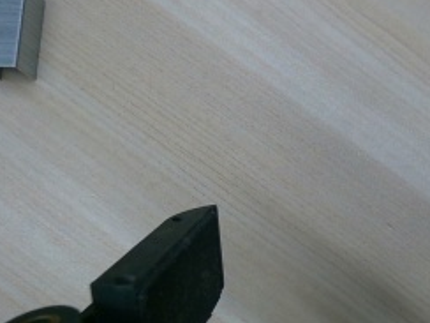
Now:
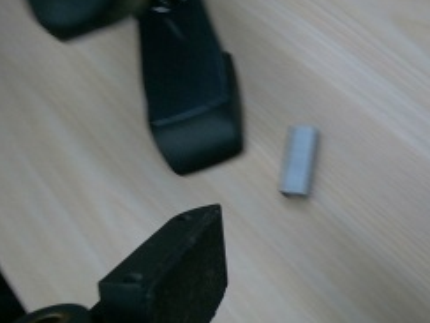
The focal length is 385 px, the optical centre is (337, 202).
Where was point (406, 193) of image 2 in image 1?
[165, 69]
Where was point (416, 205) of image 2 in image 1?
[178, 82]
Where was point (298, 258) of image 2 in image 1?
[30, 157]
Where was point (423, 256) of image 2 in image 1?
[187, 139]
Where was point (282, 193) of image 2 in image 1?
out of view
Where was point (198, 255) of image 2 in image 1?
on the gripper
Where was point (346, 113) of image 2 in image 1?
out of view
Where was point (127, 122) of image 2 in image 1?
out of view
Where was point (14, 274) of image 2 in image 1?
out of view
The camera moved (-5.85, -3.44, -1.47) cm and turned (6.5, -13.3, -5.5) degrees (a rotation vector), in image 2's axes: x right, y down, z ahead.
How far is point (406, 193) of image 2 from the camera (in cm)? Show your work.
In image 1: (165, 69)
Lens distortion: small
Without the rotation = (165, 69) rotated by (-6.5, 13.3, 5.5) degrees = (277, 113)
Disparity in x = 277 - 406 = -129 px
Pixels from centre = 277 - 337 = -60 px
Depth = (focal length * move right - pixels from centre * move ahead) / disparity = (385 * (-5.85) - (-60) * (-1.47)) / (-129) = (-2252.25 - 88.2) / (-129) = -2340.45 / (-129) = 18.1 cm
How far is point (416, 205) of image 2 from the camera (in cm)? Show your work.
In image 1: (178, 82)
Lens distortion: small
Without the rotation = (178, 82) rotated by (-6.5, 13.3, 5.5) degrees = (287, 125)
Disparity in x = 287 - 416 = -129 px
Pixels from centre = 287 - 337 = -50 px
Depth = (focal length * move right - pixels from centre * move ahead) / disparity = (385 * (-5.85) - (-50) * (-1.47)) / (-129) = (-2252.25 - 73.5) / (-129) = -2325.75 / (-129) = 18.0 cm
